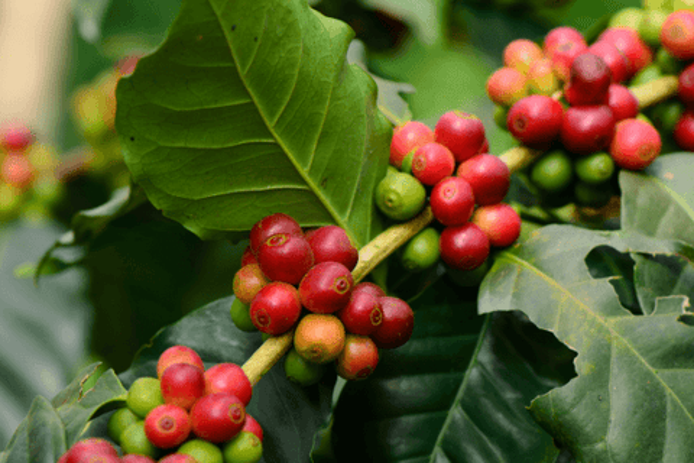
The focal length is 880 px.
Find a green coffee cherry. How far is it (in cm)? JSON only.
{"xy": [401, 196], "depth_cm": 23.7}
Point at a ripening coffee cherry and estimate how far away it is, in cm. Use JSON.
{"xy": [285, 258], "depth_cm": 21.2}
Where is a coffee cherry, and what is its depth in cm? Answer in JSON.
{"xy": [217, 417], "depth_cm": 19.4}
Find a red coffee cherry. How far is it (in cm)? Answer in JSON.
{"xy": [535, 120], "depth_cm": 25.7}
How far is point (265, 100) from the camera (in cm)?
22.0
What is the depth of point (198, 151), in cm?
22.2
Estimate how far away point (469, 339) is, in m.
0.264
